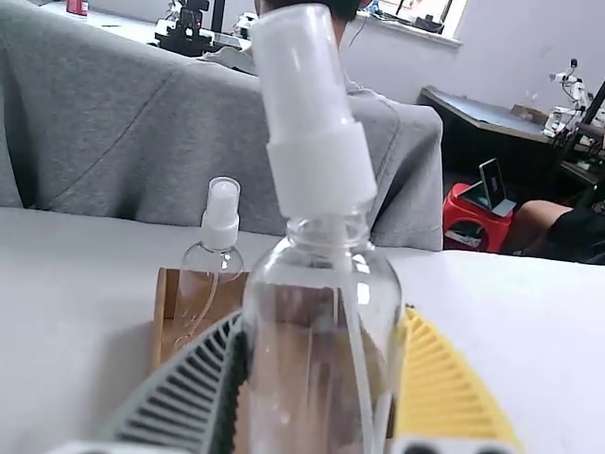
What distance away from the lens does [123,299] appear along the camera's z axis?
0.422 meters

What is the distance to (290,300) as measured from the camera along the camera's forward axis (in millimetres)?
103

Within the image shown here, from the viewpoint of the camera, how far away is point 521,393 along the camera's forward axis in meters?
0.444

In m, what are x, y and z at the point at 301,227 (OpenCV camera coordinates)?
(0.000, 0.000, 0.099)

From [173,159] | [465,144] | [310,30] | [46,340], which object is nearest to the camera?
[310,30]

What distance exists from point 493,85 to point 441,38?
0.495 meters

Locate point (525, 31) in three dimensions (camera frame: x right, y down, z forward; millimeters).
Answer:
(1414, -1254, 2720)

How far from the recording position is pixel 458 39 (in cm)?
272.9

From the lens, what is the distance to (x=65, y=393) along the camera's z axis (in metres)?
0.334

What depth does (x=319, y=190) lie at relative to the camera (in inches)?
3.65

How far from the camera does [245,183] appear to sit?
550 mm

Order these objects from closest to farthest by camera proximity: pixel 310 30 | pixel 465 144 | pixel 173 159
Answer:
1. pixel 310 30
2. pixel 173 159
3. pixel 465 144

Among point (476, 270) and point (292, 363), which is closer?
point (292, 363)

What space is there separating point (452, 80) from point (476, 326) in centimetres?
267.3

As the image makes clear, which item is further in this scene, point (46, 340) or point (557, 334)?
point (557, 334)

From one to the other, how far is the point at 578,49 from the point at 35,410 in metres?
3.446

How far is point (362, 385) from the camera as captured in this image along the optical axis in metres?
0.106

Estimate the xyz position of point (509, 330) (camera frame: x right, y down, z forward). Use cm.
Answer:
(25.8, 12.7, 53.6)

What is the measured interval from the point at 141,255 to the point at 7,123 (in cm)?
20.9

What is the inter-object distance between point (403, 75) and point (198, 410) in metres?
2.972

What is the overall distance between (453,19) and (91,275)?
2894mm

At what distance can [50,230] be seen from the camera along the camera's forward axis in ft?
1.599

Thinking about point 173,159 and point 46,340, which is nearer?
point 46,340
